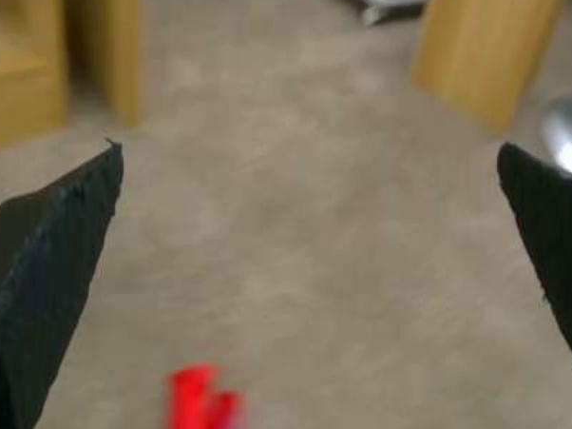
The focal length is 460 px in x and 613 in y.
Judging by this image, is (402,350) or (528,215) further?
(402,350)

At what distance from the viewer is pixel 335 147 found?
2.724 feet

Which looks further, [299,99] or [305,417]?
[299,99]

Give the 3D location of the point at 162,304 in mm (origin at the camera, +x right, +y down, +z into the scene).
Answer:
(-145, 79, 550)

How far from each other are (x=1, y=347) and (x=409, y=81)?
3.519ft

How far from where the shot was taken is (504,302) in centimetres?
67.6

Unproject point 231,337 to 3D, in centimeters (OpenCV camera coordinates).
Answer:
(-6.4, 10.6, 54.6)

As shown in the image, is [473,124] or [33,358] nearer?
[33,358]

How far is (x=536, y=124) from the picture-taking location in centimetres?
103.0

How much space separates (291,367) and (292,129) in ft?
1.269

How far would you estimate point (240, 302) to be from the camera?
0.576 m

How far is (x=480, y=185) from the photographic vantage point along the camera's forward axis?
2.793 feet

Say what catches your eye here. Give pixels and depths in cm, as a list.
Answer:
- red packet (203, 425): 44.6 cm

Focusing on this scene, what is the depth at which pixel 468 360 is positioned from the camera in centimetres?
60.0

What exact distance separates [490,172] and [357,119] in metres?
0.264

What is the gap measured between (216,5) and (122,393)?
0.832 m

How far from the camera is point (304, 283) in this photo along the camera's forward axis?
618 millimetres

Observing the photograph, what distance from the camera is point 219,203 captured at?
2.226 ft
